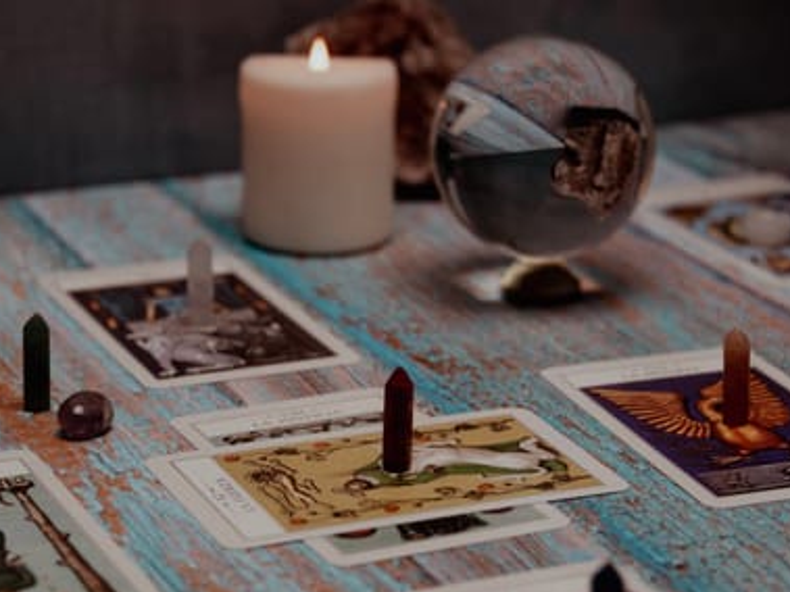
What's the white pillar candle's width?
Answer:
Approximately 69 mm.
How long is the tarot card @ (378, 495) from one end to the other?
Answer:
around 120 mm
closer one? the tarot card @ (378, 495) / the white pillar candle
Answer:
The tarot card is nearer.
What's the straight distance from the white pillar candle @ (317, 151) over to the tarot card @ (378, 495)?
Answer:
Straight line: 196 mm.
